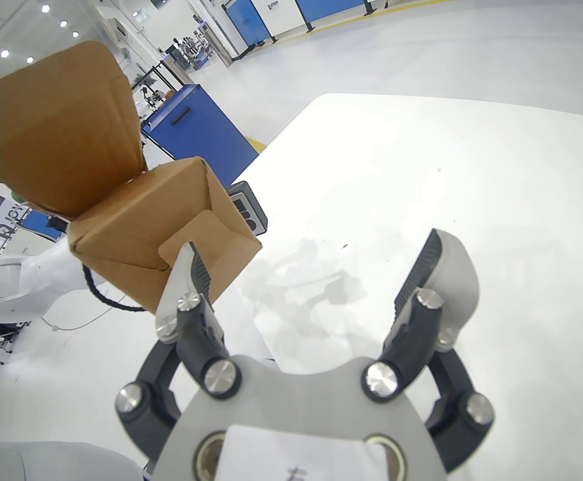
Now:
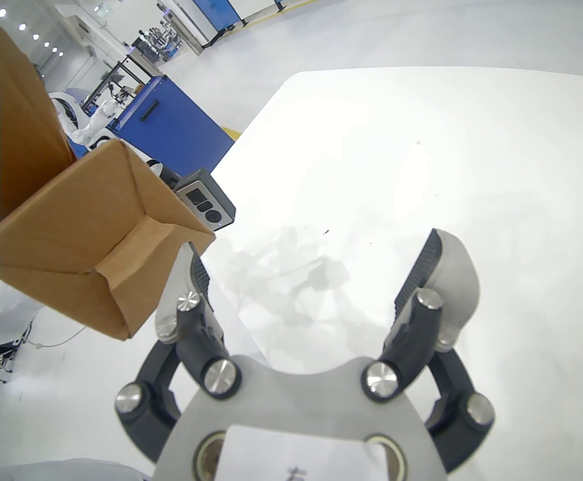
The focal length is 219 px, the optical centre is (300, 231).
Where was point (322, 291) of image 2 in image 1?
[339, 305]
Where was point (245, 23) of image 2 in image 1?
[274, 40]
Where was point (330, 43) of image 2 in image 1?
[356, 64]
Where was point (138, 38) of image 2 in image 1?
[172, 45]
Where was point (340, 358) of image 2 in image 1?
hidden
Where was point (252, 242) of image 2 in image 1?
[271, 251]
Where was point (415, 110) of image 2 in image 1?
[439, 139]
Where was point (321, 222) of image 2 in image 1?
[341, 238]
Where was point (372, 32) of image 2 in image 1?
[398, 57]
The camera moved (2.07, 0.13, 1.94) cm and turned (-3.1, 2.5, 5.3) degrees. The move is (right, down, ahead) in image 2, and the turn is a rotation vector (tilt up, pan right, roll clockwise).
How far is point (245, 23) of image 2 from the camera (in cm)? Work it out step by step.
Same point in image 1: (274, 40)
Lens distortion: too large to triangulate
Estimated depth ≈ 440.5 cm
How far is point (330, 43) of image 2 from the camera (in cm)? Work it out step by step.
Same point in image 1: (356, 64)
Lens distortion: too large to triangulate
Estimated depth ≈ 217.9 cm
